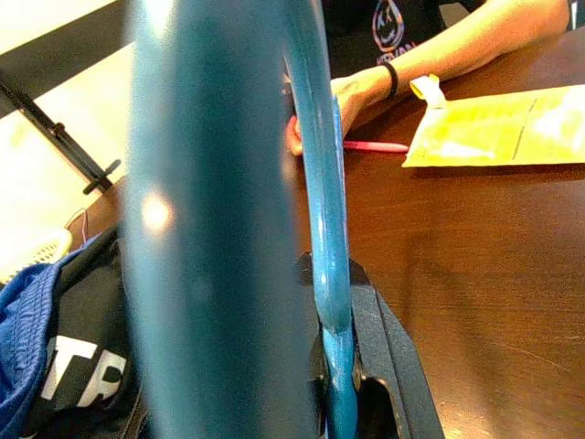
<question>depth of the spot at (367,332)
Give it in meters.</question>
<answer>about 0.072 m</answer>
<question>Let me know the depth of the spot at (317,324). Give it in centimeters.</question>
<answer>about 7.1 cm</answer>
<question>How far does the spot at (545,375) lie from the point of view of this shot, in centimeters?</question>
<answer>about 17.8 cm</answer>
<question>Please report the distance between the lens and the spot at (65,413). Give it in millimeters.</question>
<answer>about 213 mm</answer>
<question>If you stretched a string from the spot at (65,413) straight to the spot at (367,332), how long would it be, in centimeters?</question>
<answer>about 21.7 cm</answer>
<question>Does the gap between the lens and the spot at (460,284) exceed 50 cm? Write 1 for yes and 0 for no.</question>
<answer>0</answer>
